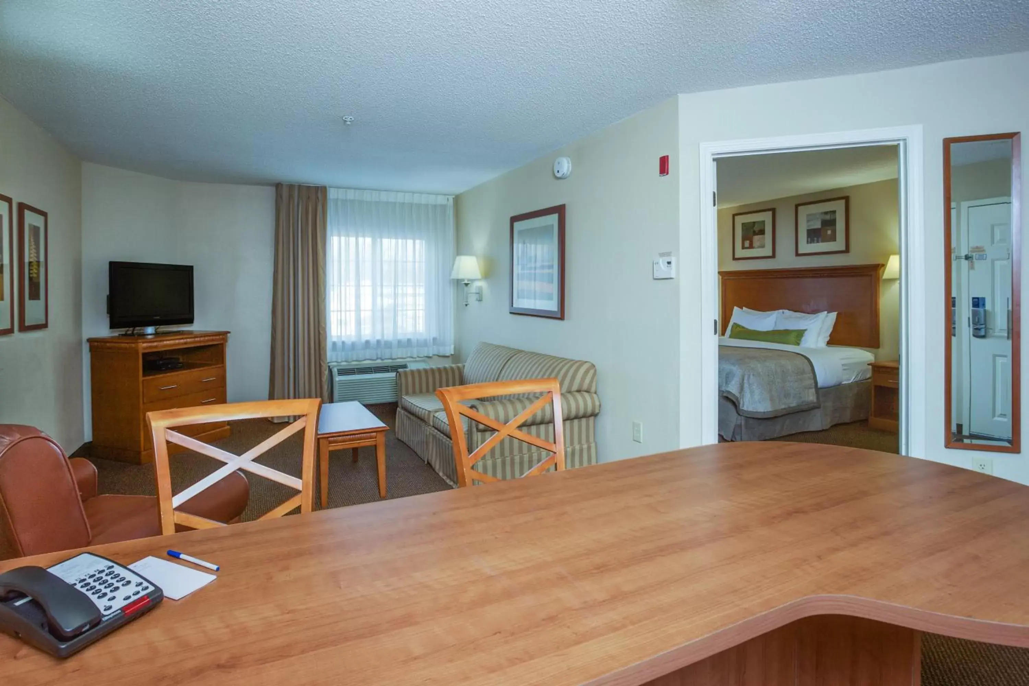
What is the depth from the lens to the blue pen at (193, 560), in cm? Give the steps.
Edge pixels: (166, 551), (220, 569)
Physical size across the view ≈ 9.2 cm
Size in pixels = √((220 − 166)² + (569 − 551)²) = 57 px
Focal length ≈ 550 px
Depth = focal length × physical size ÷ size in pixels = 550 × 9.2 ÷ 57 = 88.8 cm
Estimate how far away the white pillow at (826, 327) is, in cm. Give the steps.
Edge pixels: (831, 312), (819, 347)
Physical size across the view ≈ 38.0 cm
Size in pixels = √((831 − 819)² + (347 − 312)²) = 37 px
Depth = focal length × physical size ÷ size in pixels = 550 × 38.0 ÷ 37 = 564.9 cm
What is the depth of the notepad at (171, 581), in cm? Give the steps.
Edge pixels: (127, 566), (201, 588)
Physical size across the view ≈ 11.8 cm
Size in pixels = √((201 − 127)² + (588 − 566)²) = 77 px
Depth = focal length × physical size ÷ size in pixels = 550 × 11.8 ÷ 77 = 84.3 cm
